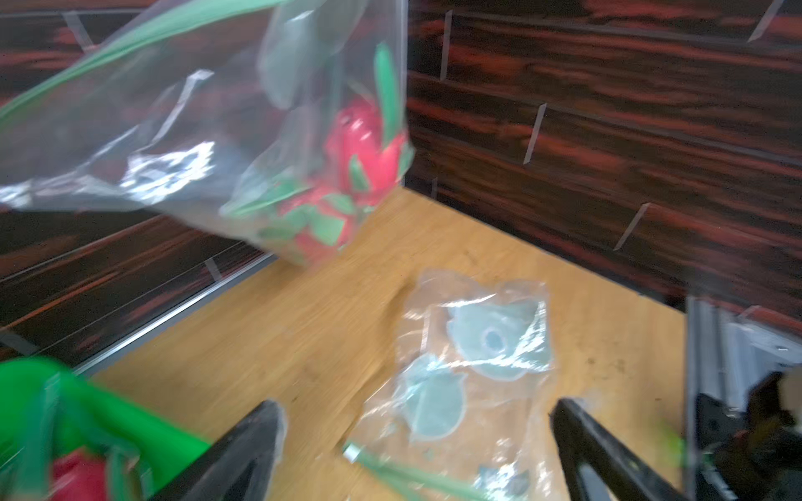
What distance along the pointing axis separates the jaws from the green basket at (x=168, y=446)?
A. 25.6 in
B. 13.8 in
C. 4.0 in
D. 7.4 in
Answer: C.
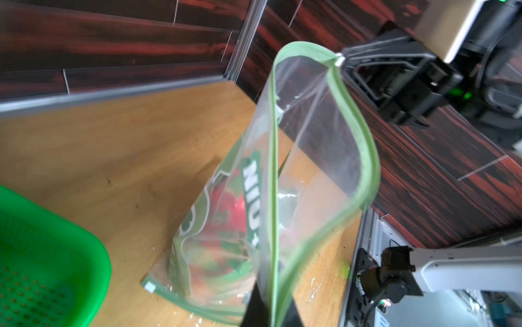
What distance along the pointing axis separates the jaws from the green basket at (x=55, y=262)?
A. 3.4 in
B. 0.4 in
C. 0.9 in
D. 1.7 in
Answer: A.
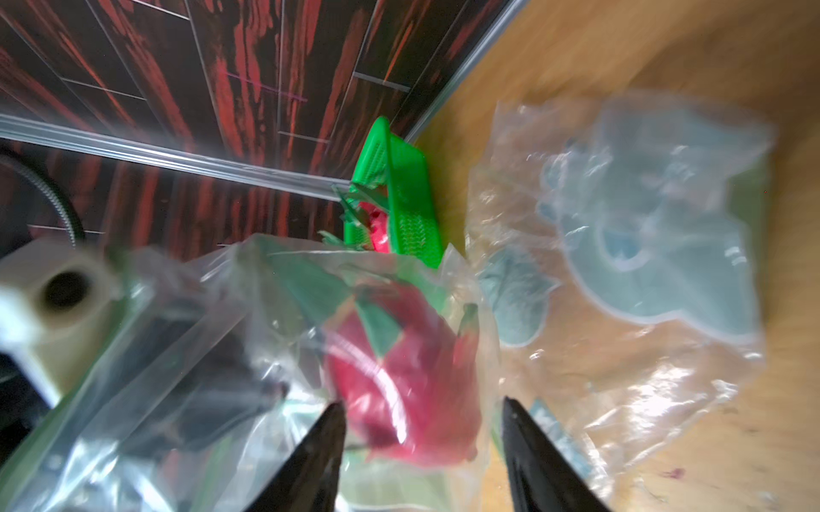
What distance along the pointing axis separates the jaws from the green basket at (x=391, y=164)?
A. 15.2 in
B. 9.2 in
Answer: A.
